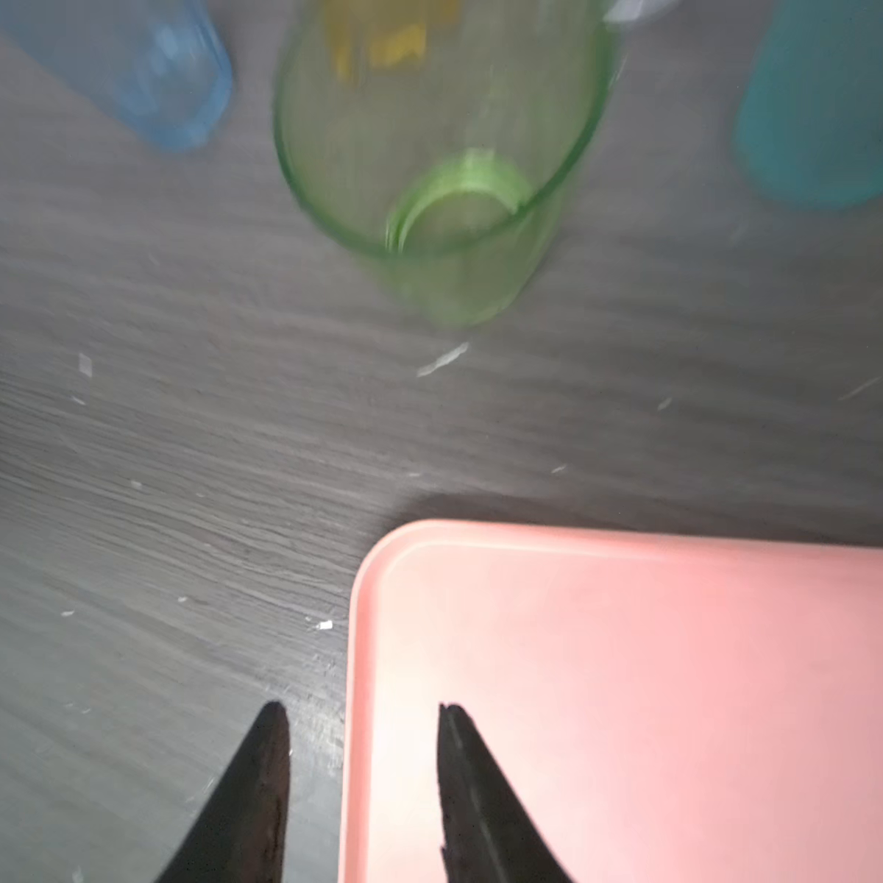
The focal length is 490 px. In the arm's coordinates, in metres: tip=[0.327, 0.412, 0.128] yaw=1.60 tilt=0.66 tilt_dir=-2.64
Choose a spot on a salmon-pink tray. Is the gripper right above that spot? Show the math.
Salmon-pink tray: at (746, 712)
Going straight down, the gripper lands at: (454, 610)
Error right in the picture ~ 0.098 m
Error up in the picture ~ -0.026 m
Picture right, in the arm's axes = (cos(yaw), sin(yaw)) = (cos(1.60), sin(1.60)) = (-0.029, 1.000)
Picture up, in the arm's axes = (-sin(yaw), cos(yaw)) = (-1.000, -0.029)
Move = error right * picture right + error up * picture up = 0.098 * (-0.029, 1.000) + (-0.026) * (-1.000, -0.029) = (0.023, 0.099) m
Goal = tip + move = (0.327, 0.412) + (0.023, 0.099) = (0.350, 0.511) m
Distance to move = sqrt(0.023**2 + 0.099**2) = 0.102 m
Lined up (within 0.02 m)? 0.102 >= 0.02, so no
